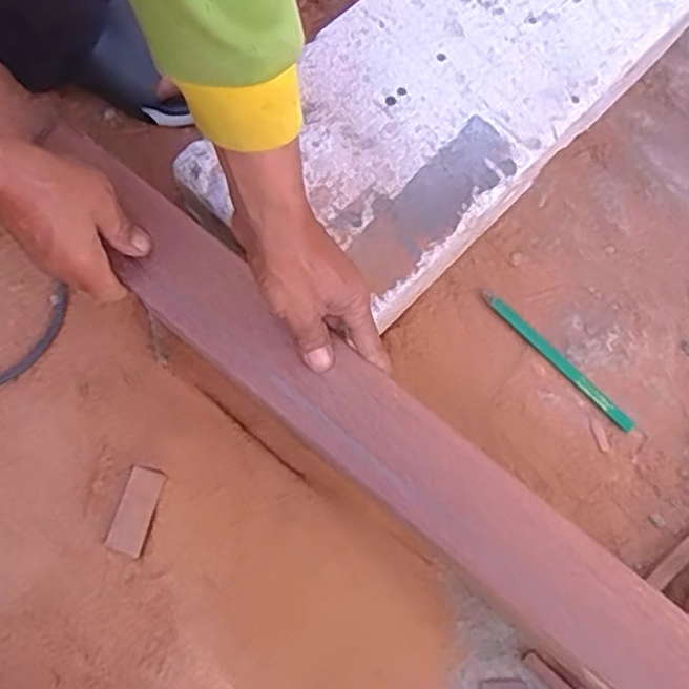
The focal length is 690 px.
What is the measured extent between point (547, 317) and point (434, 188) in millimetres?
169

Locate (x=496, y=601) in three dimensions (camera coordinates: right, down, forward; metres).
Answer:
(0.118, 0.200, 0.541)

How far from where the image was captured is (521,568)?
43.7 cm

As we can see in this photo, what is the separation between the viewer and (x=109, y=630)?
1.743ft

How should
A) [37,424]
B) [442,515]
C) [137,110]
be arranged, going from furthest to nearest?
[137,110]
[37,424]
[442,515]

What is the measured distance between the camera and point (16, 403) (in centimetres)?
58.5

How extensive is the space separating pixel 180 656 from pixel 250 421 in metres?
0.185

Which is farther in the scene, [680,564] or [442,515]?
[680,564]

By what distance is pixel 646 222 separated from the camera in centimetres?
64.1

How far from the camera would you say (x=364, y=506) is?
557 millimetres

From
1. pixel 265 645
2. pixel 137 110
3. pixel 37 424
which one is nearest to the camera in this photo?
pixel 265 645

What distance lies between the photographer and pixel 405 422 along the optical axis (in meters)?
0.455

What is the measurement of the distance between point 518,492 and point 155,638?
11.70 inches

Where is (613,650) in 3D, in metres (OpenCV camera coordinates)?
(0.166, 0.188, 0.427)

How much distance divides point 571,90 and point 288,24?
321mm

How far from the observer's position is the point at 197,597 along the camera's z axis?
0.532 meters

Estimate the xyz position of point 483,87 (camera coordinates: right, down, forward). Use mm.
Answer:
(110, -204, 551)

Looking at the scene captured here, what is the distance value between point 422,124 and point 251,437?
28.3 centimetres

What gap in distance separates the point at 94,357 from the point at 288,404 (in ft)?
0.721

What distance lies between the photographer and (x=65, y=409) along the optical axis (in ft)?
1.902

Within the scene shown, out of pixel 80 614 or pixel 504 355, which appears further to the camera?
pixel 504 355

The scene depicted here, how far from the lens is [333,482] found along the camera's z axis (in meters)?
0.560
